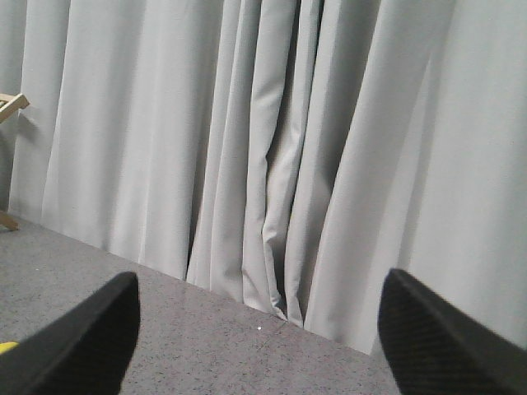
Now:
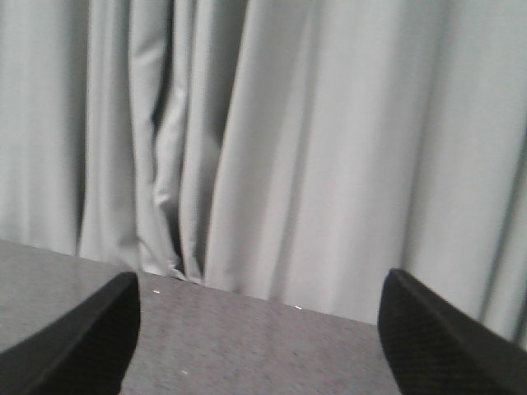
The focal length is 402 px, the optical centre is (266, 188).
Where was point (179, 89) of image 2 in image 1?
[294, 130]
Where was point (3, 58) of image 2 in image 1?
[139, 95]
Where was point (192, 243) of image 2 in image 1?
[296, 283]
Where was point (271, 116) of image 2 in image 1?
[387, 160]
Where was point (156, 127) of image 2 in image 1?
[269, 164]
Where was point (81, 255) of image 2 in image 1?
[188, 280]
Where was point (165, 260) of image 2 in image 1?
[268, 297]
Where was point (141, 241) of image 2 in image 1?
[245, 274]
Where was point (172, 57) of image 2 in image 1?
[291, 99]
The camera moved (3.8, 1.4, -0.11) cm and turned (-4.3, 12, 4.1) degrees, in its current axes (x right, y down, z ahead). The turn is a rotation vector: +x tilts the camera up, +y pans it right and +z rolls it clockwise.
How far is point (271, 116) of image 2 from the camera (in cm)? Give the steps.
Match in image 1: (387, 160)
Lens distortion: small
With the camera's turn undone = (387, 160) rotated by (4.3, -12, -4.1) degrees = (297, 126)
Parallax in x = 297 - 271 = 26 px
Pixels from centre = 297 - 266 = 31 px
Depth = (focal length · move right - pixels from centre · move ahead) / parallax = (402 · 3.8 - 31 · (-0.11)) / 26 = (1527.6 - (-3.41)) / 26 = 1531.01 / 26 = 58.9 cm
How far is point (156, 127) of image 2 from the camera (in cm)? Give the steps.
Match in image 1: (269, 164)
Lens distortion: small
With the camera's turn undone = (269, 164) rotated by (4.3, -12, -4.1) degrees = (181, 136)
Parallax in x = 181 - 156 = 25 px
Pixels from centre = 181 - 266 = -85 px
Depth = (focal length · move right - pixels from centre · move ahead) / parallax = (402 · 3.8 - (-85) · (-0.11)) / 25 = (1527.6 - 9.35) / 25 = 1518.25 / 25 = 60.7 cm
